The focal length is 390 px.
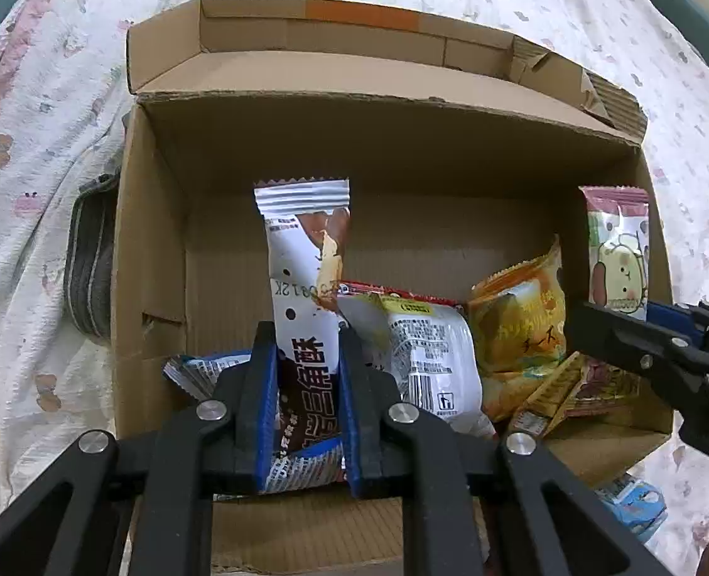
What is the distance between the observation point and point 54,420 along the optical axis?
0.605 ft

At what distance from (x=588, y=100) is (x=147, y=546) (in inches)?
12.71

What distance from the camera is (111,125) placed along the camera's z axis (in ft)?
0.885

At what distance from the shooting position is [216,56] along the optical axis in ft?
0.741

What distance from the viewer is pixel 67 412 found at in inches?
7.45

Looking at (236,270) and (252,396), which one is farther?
(236,270)

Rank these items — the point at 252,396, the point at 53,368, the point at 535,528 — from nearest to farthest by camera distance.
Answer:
the point at 535,528 < the point at 252,396 < the point at 53,368

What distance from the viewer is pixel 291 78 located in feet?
0.508

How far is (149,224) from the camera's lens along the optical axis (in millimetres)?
143

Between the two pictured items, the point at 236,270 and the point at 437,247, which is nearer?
the point at 236,270

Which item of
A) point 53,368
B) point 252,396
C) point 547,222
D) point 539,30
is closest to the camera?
point 252,396

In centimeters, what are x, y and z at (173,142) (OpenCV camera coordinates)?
(-8.1, -6.4, 15.1)

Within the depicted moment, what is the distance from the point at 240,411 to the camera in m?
0.080

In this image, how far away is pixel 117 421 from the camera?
0.107 meters

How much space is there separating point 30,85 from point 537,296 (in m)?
0.404

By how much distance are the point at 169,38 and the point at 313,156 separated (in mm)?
108

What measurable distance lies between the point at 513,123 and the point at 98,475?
0.653 feet

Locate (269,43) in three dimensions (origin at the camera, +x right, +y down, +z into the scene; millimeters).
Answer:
(-64, -193, 258)

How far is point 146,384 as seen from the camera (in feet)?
0.443

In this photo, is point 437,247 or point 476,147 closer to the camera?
point 476,147

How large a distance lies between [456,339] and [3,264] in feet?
1.006

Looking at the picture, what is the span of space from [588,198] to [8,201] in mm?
362

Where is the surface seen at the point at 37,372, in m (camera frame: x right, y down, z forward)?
(-0.203, 0.064, 0.188)
